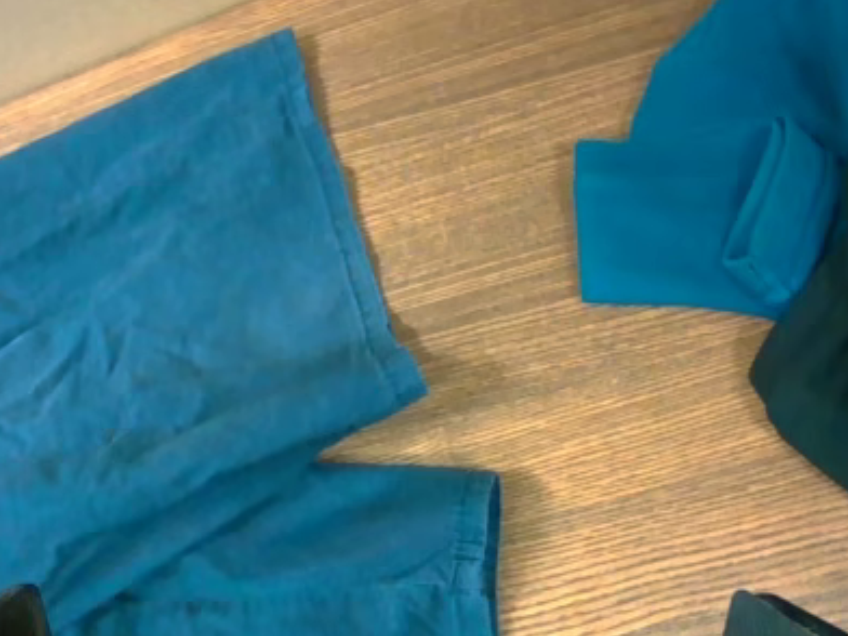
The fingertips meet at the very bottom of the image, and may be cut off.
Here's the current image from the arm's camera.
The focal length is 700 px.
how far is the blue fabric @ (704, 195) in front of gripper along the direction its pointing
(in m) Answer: 0.237 metres
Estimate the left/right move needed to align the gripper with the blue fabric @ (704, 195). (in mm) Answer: 130 millimetres to the right
